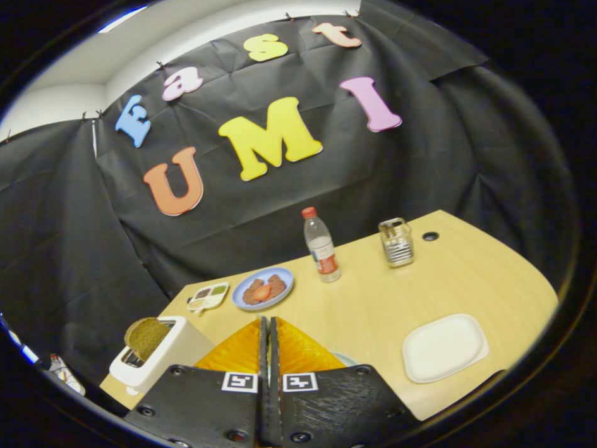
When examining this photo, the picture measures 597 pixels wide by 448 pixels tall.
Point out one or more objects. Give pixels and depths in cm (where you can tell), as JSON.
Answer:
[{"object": "wooden table", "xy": [373, 294], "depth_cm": 42.4}, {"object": "white rectangular tray", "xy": [444, 347]}, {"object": "glass jar", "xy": [397, 242]}, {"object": "water bottle", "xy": [321, 254]}, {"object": "white toaster", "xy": [164, 360], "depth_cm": 18.0}, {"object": "blue plate", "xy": [263, 289], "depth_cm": 56.4}]

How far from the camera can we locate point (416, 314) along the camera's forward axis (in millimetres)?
308

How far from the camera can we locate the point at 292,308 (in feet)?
1.556

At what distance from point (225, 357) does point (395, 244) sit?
20.33 inches

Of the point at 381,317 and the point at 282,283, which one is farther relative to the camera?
the point at 282,283

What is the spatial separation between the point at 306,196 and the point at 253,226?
263mm

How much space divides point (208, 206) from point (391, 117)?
0.925m

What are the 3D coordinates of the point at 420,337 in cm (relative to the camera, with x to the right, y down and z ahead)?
(21.5, 21.4, 24.2)

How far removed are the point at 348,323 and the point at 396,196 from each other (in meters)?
0.667

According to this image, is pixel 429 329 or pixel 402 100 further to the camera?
pixel 402 100

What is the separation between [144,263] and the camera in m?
0.834

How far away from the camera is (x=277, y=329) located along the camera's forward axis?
11.7 centimetres

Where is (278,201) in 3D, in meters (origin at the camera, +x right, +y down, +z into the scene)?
(-0.082, -0.104, 0.827)

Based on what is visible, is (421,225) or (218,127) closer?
(421,225)

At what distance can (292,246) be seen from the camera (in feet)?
2.874

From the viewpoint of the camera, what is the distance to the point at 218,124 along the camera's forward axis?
72.6cm

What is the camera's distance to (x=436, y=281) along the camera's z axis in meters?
0.367

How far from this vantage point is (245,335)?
10.5 cm
